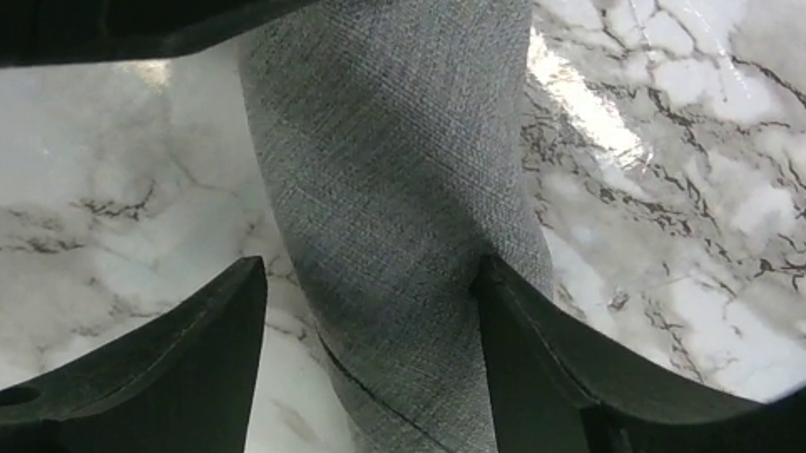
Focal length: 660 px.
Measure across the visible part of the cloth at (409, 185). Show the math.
Actual span: about 5.8 cm
Edge pixels: (270, 194), (522, 179)
Span in pixels = sqrt((522 - 270)^2 + (194 - 179)^2) = 252 px
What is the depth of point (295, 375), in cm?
18.7
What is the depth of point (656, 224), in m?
0.178
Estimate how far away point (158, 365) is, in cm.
8.7
